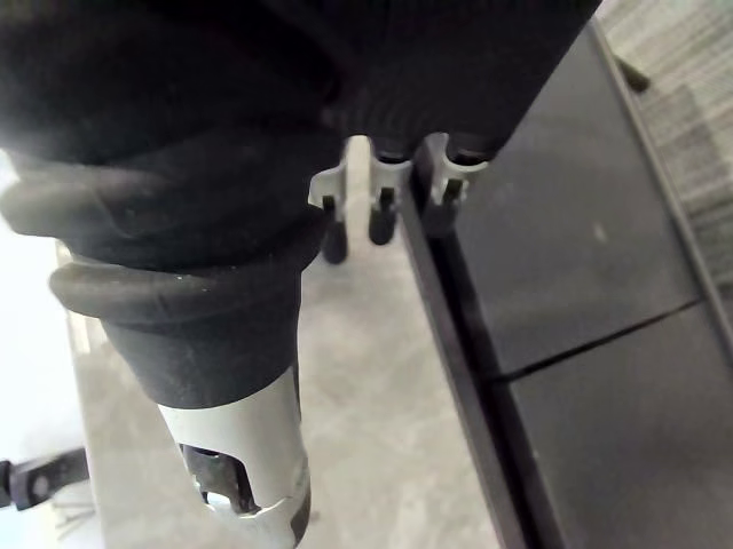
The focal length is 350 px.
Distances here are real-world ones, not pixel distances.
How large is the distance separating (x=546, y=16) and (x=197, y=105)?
7.0 centimetres

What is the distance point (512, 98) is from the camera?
91mm

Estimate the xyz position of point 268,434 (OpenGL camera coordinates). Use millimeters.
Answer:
(-20, -32, -78)

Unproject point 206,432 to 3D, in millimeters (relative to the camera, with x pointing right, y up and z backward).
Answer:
(-31, -29, -71)

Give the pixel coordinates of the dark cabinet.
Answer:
[594,286]

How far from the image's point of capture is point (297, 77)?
1.88 inches

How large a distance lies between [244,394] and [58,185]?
0.154 ft

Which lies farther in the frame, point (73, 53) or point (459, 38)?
point (459, 38)

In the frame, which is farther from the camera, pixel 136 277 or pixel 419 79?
pixel 419 79

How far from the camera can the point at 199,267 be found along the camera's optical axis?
0.053 metres

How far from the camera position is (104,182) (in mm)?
43

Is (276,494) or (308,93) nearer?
(308,93)

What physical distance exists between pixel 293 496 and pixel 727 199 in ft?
2.371

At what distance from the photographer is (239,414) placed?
72 millimetres

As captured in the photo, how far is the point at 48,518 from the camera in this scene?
0.434 m

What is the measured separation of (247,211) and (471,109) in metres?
0.073

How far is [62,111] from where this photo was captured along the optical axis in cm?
3.8

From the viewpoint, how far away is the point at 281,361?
0.245 feet
